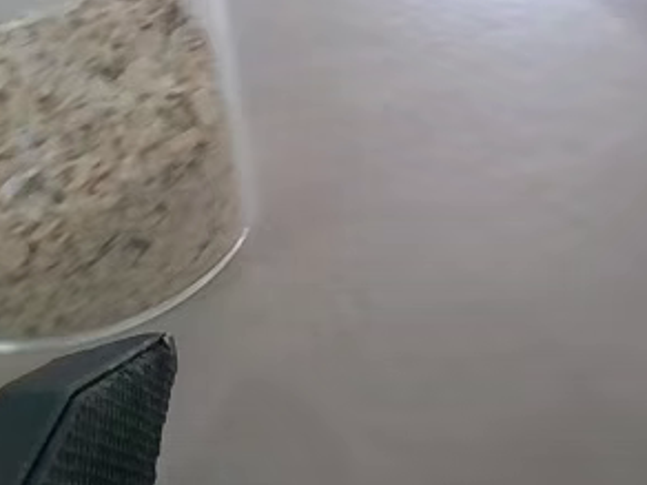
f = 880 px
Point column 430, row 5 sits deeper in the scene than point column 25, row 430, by 13.7 centimetres.
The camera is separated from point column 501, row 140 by 16.6 centimetres.
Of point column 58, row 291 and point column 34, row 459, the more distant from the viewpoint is point column 58, row 291.
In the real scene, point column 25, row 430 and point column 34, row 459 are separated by 0.5 centimetres, point to point.
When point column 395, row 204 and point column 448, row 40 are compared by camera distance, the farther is point column 448, row 40.
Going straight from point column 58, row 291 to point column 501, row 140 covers 8.5 centimetres.
